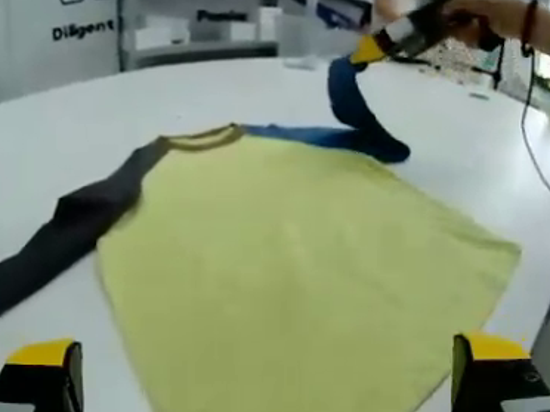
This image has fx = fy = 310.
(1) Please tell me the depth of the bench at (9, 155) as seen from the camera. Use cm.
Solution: 39.2 cm
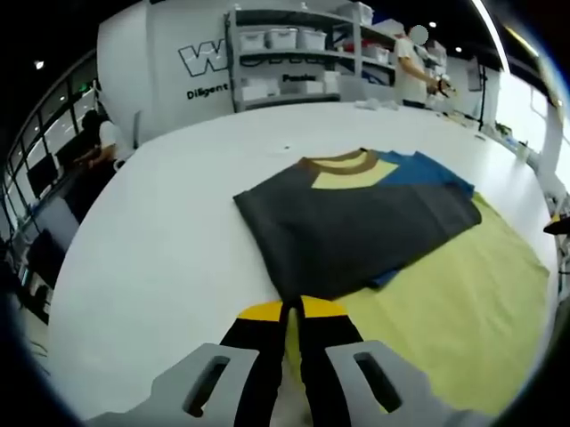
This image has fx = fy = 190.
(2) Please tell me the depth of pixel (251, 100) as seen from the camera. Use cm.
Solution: 161.9 cm
